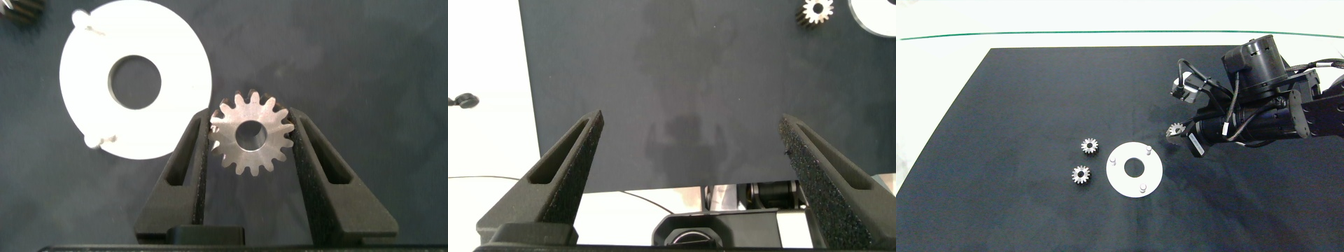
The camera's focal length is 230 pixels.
From where this photo was taken, how far away is the point at (x=777, y=67)? [cm]
36 centimetres.
What's the z-distance of the disc at (x=876, y=16) from the camera? [cm]
34 centimetres.
Give the depth of the point at (x=847, y=53) relative to the camera. [cm]
36 centimetres.
